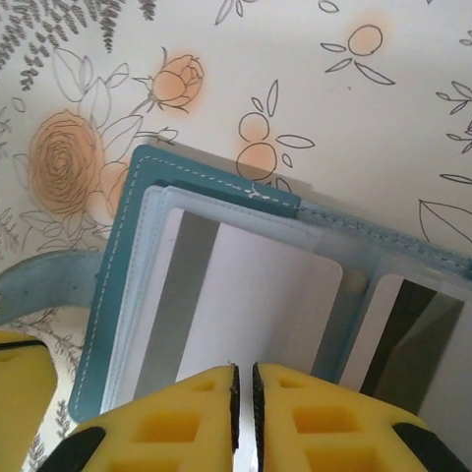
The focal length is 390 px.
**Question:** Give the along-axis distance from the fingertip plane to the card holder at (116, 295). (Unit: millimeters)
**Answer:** 33

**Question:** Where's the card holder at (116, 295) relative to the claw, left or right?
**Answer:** left

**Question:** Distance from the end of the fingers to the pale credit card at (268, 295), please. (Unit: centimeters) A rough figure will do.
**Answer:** 2

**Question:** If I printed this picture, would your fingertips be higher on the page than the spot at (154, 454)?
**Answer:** yes

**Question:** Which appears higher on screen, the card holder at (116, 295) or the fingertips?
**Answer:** the card holder at (116, 295)

